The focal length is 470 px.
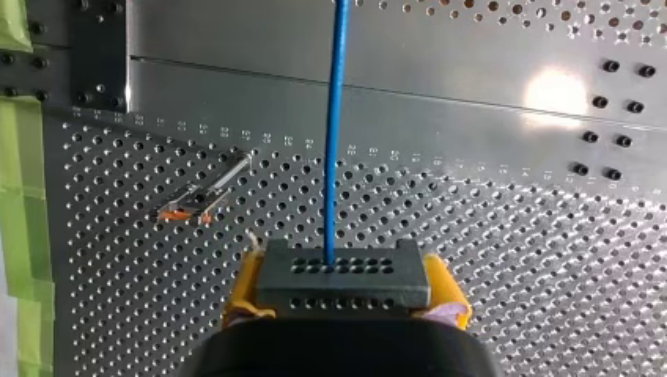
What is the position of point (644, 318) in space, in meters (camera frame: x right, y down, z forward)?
(0.306, 0.115, 0.470)

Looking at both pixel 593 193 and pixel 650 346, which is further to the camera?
pixel 650 346

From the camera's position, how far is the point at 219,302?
49.6 centimetres

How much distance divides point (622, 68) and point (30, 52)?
520 mm

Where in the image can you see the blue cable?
(334, 134)

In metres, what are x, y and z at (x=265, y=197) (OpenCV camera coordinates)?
(-0.068, -0.004, 0.458)

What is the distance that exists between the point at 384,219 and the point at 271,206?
0.364ft

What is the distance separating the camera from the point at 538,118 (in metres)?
0.419

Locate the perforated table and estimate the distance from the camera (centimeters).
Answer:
[486, 259], 46.2 centimeters

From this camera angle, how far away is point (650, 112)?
1.348ft

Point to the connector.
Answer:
[343, 285]

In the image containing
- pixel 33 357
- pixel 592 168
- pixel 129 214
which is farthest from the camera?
pixel 33 357

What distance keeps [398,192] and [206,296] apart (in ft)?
0.749

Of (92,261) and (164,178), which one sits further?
(92,261)

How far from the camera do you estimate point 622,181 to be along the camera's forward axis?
1.413ft

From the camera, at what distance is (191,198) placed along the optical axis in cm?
32.9

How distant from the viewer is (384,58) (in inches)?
16.22

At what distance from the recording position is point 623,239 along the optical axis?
447 mm

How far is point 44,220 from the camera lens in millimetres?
480

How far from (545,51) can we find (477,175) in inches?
4.65
